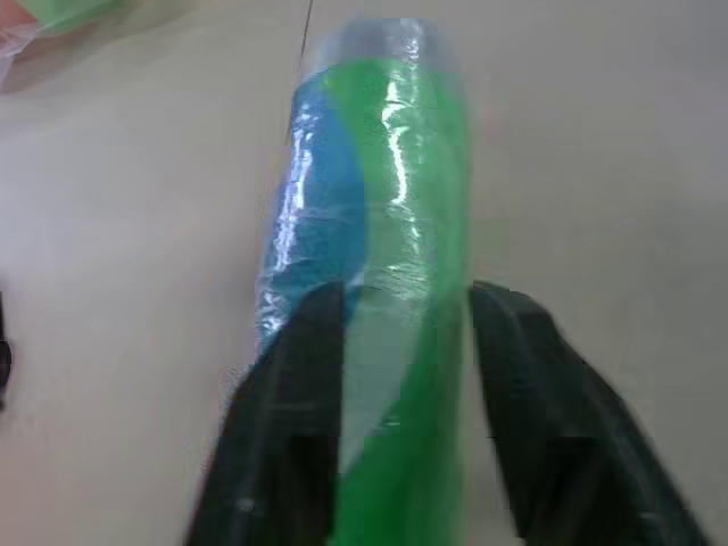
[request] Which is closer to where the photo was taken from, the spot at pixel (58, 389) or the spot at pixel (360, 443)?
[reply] spot at pixel (360, 443)
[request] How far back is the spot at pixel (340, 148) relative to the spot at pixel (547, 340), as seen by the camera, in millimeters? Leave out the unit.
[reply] 48
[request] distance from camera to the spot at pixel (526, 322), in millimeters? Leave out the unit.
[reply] 80
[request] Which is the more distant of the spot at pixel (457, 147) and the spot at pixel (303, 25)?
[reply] spot at pixel (303, 25)
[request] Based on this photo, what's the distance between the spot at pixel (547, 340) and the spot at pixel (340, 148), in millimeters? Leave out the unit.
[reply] 77
